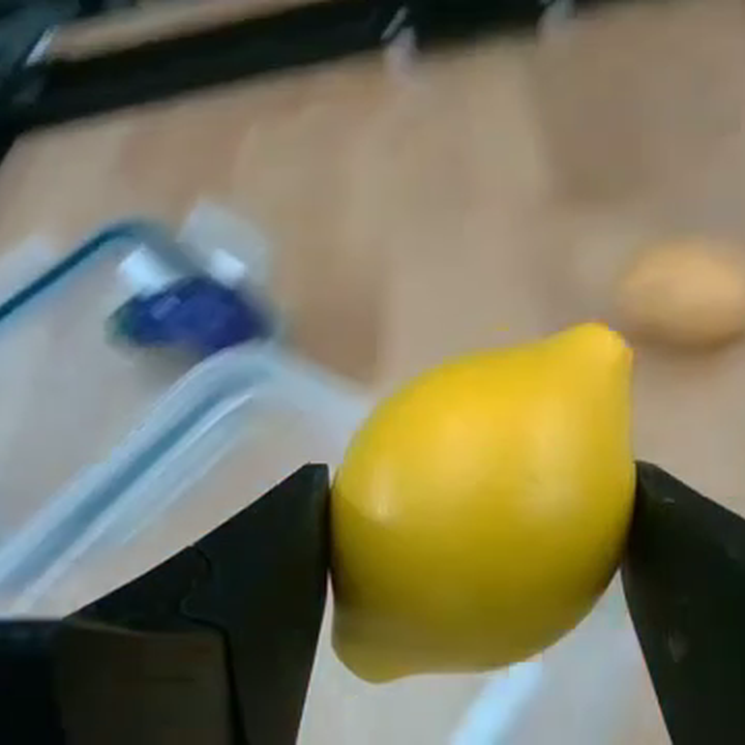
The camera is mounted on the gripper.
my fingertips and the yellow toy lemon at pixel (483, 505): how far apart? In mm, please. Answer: 27
